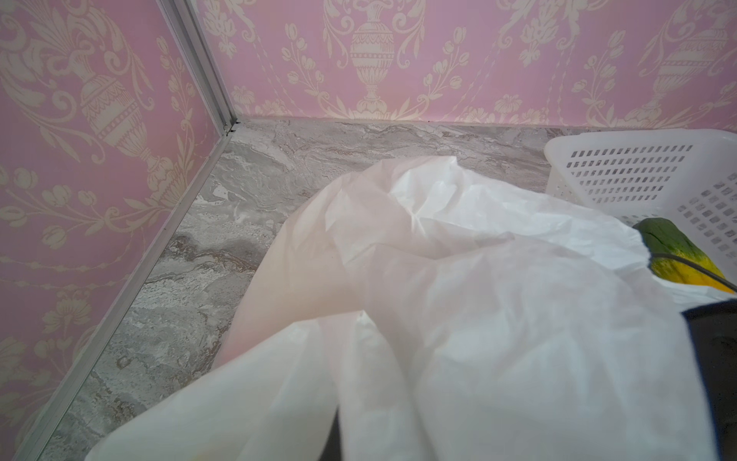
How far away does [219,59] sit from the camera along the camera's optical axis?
505 millimetres

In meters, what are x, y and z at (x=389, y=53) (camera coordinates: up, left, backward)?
(0.297, -0.045, -0.478)

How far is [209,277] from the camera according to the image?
1.085 ft

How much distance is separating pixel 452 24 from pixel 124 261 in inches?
24.53

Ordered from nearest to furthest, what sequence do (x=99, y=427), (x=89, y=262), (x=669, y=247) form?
(x=99, y=427), (x=669, y=247), (x=89, y=262)

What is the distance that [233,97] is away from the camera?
55.9cm

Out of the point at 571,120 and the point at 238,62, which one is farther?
the point at 571,120

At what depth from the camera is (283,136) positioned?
1.672ft

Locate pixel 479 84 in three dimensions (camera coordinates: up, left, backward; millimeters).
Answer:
(260, -223, -507)

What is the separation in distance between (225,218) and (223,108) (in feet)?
0.97

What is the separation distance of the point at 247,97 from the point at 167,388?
511mm

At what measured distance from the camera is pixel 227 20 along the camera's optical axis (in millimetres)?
457

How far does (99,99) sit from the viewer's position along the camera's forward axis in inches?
13.05

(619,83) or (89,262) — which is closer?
(89,262)

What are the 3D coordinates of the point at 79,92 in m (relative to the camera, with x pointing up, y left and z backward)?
(0.149, 0.343, -0.310)

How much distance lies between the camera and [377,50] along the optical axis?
1.560 ft

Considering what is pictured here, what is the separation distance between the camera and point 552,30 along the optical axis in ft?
1.43

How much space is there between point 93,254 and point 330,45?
47.0cm

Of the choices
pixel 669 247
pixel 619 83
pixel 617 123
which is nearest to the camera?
pixel 669 247

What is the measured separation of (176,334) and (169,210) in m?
0.26

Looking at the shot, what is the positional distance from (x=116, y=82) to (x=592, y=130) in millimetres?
830

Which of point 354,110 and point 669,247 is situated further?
point 354,110

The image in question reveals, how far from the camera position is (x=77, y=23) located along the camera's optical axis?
30.4 cm
